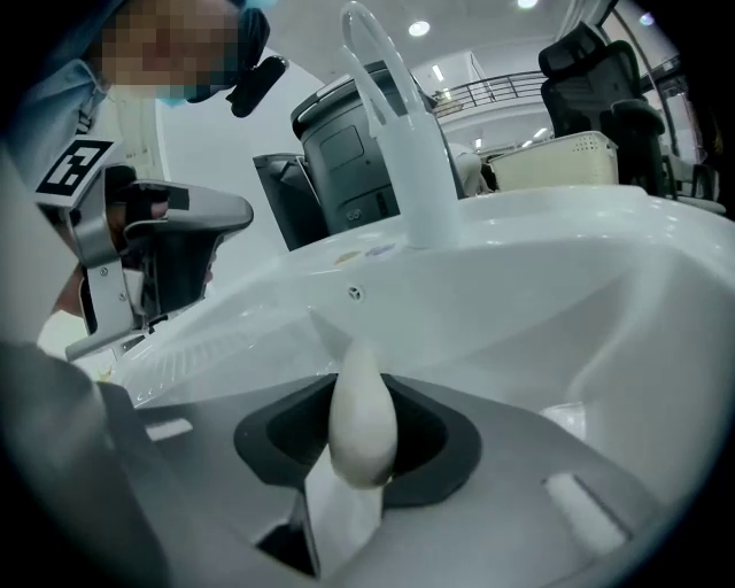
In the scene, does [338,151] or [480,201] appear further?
[338,151]

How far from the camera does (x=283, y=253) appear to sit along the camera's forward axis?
18.55 inches

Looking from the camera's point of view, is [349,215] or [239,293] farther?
[349,215]

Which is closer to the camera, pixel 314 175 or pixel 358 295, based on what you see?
pixel 358 295

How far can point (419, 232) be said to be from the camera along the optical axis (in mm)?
144

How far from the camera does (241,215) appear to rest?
0.12 meters

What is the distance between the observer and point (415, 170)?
11.9 cm

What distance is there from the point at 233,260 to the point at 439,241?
1.461ft

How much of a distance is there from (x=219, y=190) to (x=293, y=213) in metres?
0.48

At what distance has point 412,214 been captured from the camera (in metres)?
0.14

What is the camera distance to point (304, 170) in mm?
828

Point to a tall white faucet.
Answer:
(396, 128)

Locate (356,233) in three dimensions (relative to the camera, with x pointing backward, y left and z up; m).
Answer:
(-0.258, 0.014, 0.087)

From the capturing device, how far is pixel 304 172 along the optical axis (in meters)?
0.83

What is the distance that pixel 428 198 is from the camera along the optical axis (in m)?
0.13

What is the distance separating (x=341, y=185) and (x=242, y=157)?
332 mm

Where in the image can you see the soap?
(362,417)

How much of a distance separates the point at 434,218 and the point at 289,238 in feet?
2.58

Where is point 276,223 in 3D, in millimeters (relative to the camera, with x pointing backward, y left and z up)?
(-450, 259, 194)
